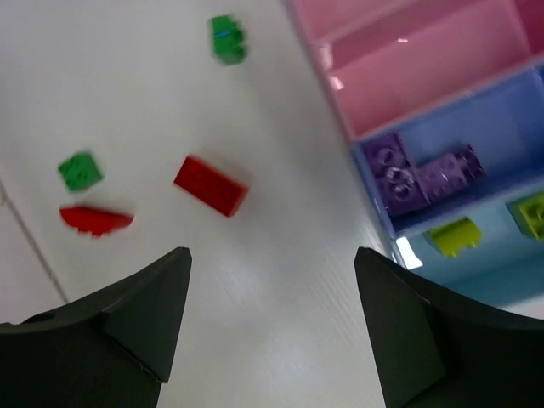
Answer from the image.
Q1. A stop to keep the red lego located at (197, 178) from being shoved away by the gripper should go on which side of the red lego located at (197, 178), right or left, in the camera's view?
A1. left

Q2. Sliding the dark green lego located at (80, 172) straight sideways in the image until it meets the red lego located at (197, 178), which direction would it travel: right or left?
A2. right

